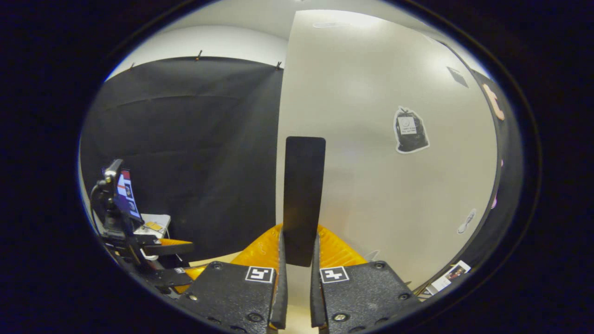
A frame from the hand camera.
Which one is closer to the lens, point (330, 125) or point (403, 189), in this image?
point (403, 189)

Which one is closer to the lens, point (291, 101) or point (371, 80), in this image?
point (371, 80)

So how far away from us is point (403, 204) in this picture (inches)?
3.7

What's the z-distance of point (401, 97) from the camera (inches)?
3.5

